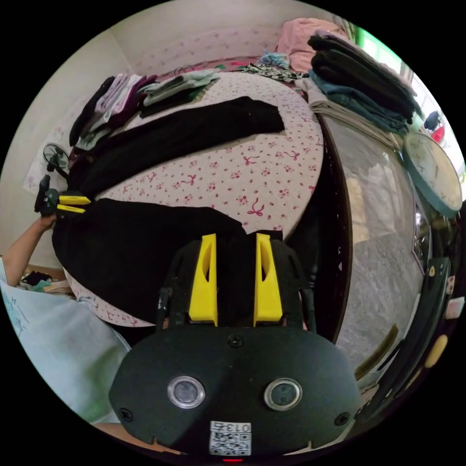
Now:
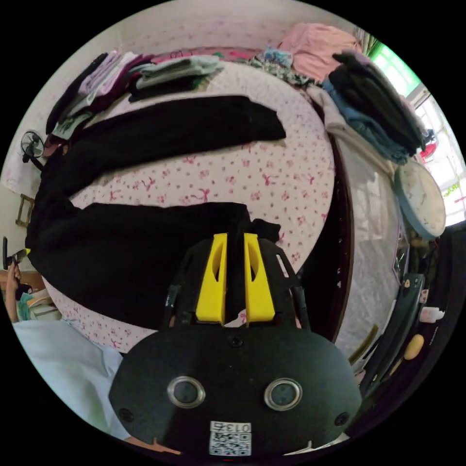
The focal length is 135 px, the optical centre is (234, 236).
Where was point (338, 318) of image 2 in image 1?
[340, 308]
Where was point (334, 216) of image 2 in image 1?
[331, 191]
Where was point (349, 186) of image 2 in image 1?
[339, 157]
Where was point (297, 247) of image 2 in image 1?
[278, 221]
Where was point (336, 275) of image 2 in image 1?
[337, 256]
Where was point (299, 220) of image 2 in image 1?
[280, 194]
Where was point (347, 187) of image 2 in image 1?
[337, 158]
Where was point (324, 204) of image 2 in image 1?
[312, 177]
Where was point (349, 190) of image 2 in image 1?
[340, 160]
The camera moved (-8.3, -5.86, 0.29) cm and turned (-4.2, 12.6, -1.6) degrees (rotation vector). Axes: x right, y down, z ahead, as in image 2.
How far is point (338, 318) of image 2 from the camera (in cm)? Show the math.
Same point in image 1: (340, 308)
Lens distortion: too large to triangulate
Depth ≈ 19.3 cm
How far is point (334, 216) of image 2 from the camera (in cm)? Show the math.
Same point in image 1: (331, 191)
Lens distortion: too large to triangulate
Depth ≈ 25.0 cm
